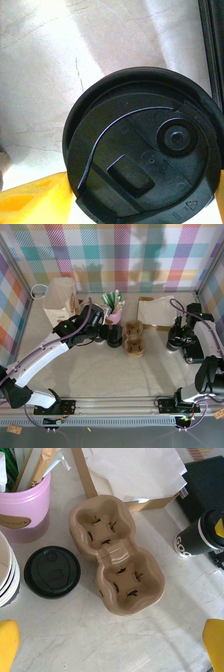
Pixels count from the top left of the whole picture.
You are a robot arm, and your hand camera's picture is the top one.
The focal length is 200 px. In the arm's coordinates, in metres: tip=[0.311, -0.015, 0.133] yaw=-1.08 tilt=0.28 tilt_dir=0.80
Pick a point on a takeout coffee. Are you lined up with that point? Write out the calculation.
Takeout coffee: at (148, 143)
Spot straight below the gripper: (143, 183)
Offset right in the image ~ 0.002 m
Offset up in the image ~ 0.021 m
Image right, in the arm's axes = (cos(yaw), sin(yaw)) = (cos(-1.08), sin(-1.08)) = (0.471, -0.882)
Image up, in the arm's axes = (-sin(yaw), cos(yaw)) = (0.882, 0.471)
Move = offset right * image right + offset up * image up = 0.002 * (0.471, -0.882) + 0.021 * (0.882, 0.471) = (0.019, 0.008) m
Target = tip + move = (0.311, -0.015) + (0.019, 0.008) = (0.330, -0.007) m
Length of the move = sqrt(0.019**2 + 0.008**2) = 0.021 m
Lined up (within 0.02 m)? 0.021 >= 0.02, so no
